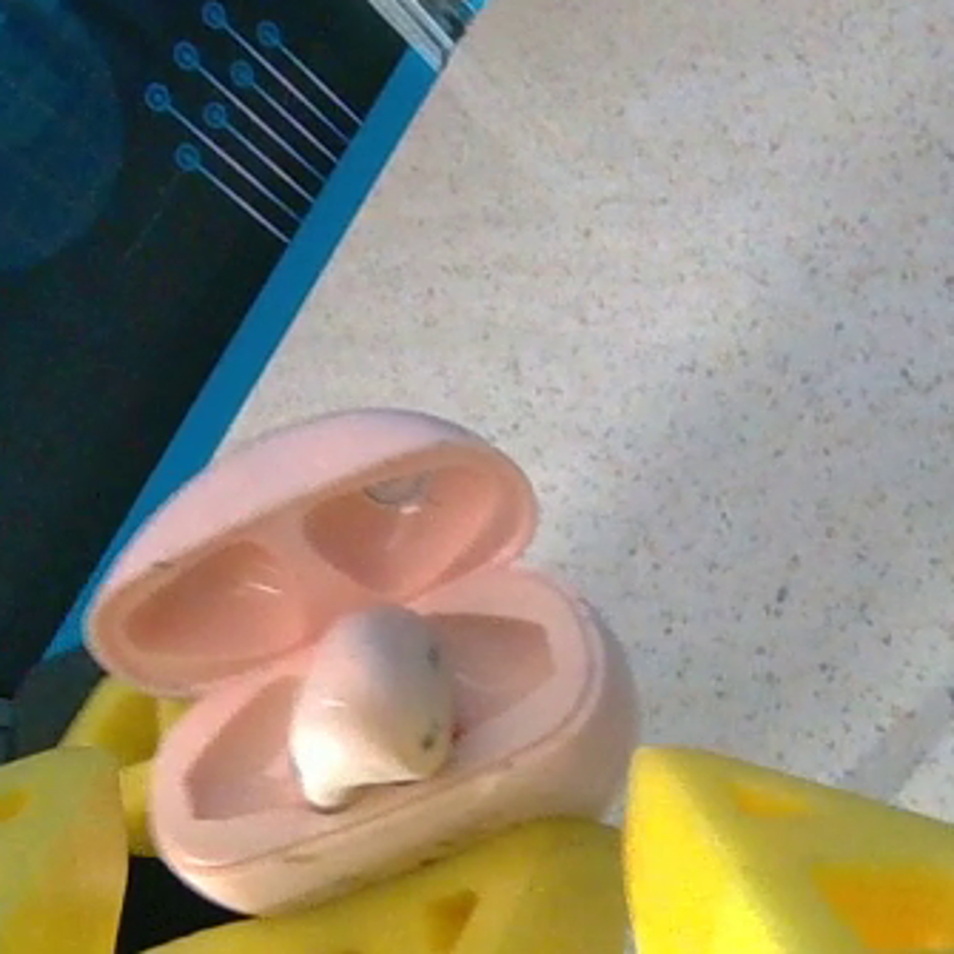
So how far is the pink charging case seen at (340, 514) from the small whitish plastic earbud seen at (371, 713)? Tell me briefly.
Roughly 0.9 inches in a straight line.
how wide the small whitish plastic earbud is? Tell me briefly.
Close to 0.5 inches.
In this picture, how far from the camera is the pink charging case? Tell me briefly.
Around 4.4 inches.
